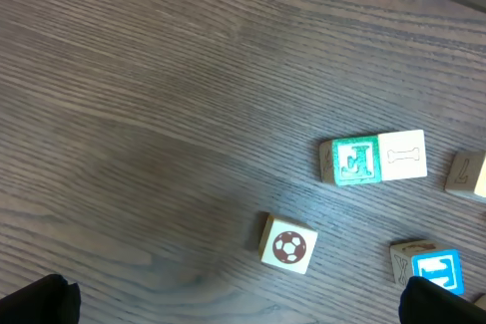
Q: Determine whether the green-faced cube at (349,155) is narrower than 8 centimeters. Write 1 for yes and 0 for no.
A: 1
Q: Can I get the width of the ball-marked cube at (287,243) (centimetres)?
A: 3.3 centimeters
